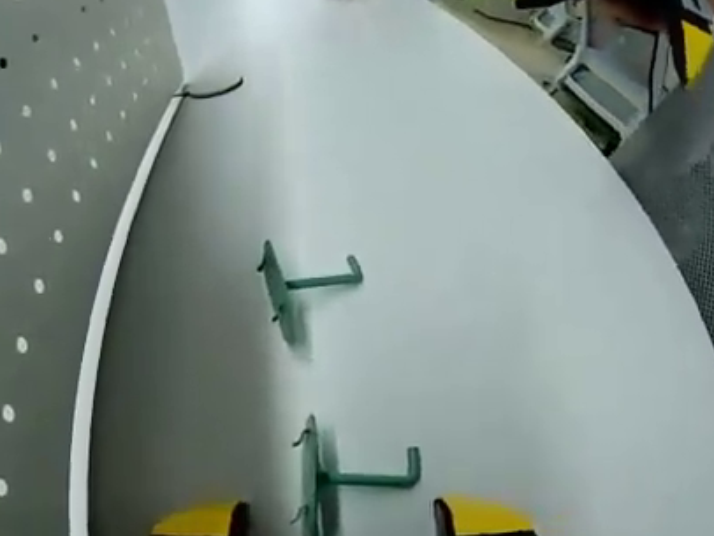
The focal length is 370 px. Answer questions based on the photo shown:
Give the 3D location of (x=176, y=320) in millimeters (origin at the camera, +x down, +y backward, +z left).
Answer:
(22, -153, 82)

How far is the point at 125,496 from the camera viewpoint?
0.104 m

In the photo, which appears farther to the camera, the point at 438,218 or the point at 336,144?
the point at 336,144

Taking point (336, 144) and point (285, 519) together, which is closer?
point (285, 519)

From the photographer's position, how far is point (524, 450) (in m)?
0.124

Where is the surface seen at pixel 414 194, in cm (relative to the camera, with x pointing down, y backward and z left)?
(-4.2, -20.6, -3.2)

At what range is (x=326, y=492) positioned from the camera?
0.113 m

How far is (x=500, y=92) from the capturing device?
0.307m

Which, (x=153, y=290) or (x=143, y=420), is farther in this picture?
(x=153, y=290)

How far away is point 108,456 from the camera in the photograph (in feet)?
0.372

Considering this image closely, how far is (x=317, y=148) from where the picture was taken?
0.231m

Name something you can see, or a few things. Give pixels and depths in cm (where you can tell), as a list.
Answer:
- white table (509,304): 16.4 cm
- black cable (213,94)

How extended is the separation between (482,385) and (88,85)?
23.9cm

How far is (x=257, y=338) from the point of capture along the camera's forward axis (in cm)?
15.0

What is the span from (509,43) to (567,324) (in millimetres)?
3386

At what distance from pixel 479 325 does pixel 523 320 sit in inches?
0.92

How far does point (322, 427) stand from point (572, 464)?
106mm

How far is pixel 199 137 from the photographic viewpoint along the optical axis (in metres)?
0.242
